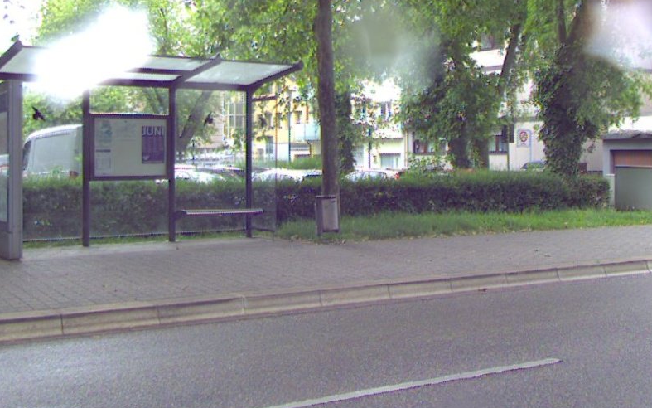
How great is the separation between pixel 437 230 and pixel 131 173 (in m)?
5.37

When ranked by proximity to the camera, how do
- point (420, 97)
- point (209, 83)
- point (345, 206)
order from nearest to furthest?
point (209, 83)
point (345, 206)
point (420, 97)

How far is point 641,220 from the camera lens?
57.8 feet

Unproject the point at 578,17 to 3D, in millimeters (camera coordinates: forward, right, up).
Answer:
(21114, 6339, 4543)

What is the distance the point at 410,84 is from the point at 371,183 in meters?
8.96

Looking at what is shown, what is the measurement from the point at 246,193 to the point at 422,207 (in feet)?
19.8

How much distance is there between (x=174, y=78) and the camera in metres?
13.2

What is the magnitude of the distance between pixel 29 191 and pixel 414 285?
7377mm

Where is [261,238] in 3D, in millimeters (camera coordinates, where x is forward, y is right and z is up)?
(12958, -1043, -522)

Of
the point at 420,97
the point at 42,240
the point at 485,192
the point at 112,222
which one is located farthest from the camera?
the point at 420,97

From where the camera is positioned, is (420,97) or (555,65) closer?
(555,65)

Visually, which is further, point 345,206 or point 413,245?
point 345,206

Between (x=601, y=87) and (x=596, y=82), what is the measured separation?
182 mm

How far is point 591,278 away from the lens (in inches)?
439

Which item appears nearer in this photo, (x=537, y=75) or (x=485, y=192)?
(x=485, y=192)

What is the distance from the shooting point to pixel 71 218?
14315mm

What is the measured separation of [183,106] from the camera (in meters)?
46.7

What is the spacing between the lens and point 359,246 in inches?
479

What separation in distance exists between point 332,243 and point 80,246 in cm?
376

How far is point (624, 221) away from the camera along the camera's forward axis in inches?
674

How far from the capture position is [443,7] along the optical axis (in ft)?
60.9

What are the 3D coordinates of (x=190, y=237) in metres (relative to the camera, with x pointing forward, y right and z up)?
(13.20, -2.22, -0.52)

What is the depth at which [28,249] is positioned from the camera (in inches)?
440
